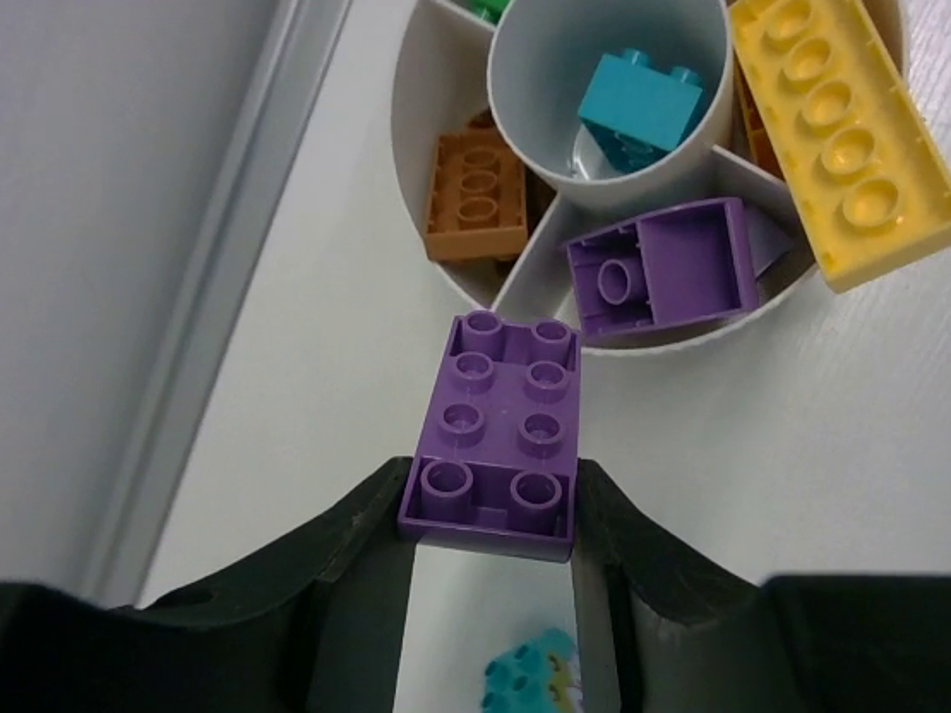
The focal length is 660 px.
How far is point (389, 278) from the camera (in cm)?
31.9
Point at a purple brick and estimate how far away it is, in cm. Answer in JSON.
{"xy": [490, 480], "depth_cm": 12.6}
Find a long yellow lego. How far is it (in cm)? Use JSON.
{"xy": [879, 201], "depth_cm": 15.4}
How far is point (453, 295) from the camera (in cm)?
30.8
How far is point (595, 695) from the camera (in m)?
0.091
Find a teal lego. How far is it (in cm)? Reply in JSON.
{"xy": [639, 112], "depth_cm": 18.7}
